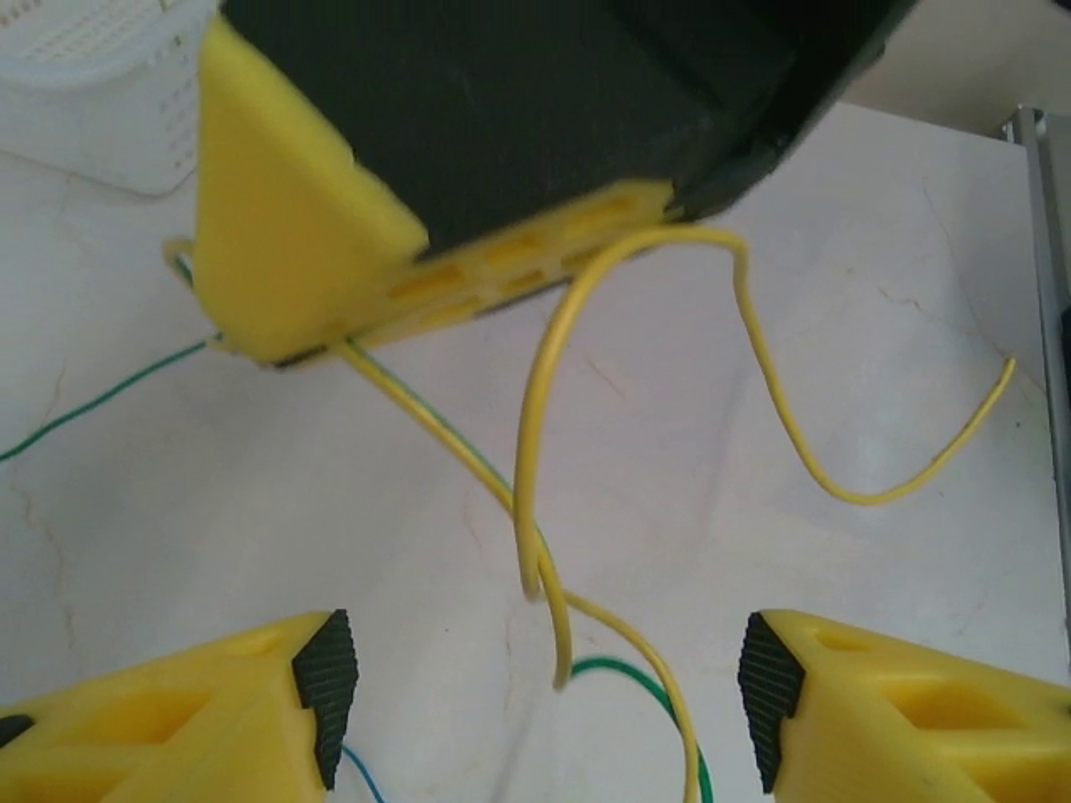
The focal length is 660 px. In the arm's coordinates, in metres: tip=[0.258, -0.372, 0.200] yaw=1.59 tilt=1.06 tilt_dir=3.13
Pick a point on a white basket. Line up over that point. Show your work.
White basket: at (97, 74)
Where the gripper would land: (525, 778)
Error right in the picture ≈ -0.196 m
Error up in the picture ≈ 0.266 m
Picture right, in the arm's axes = (cos(yaw), sin(yaw)) = (cos(1.59), sin(1.59)) = (-0.019, 1.000)
Picture up, in the arm's axes = (-sin(yaw), cos(yaw)) = (-1.000, -0.019)
Move = error right × picture right + error up × picture up = -0.196 × (-0.019, 1.000) + 0.266 × (-1.000, -0.019) = (-0.262, -0.201) m
New position = tip + move = (0.258, -0.372) + (-0.262, -0.201) = (-0.004, -0.573) m
Length of the move = √((-0.262)² + (-0.201)²) = 0.330 m
Lined up before the move (within 0.02 m)? 0.330 ≥ 0.02, so no
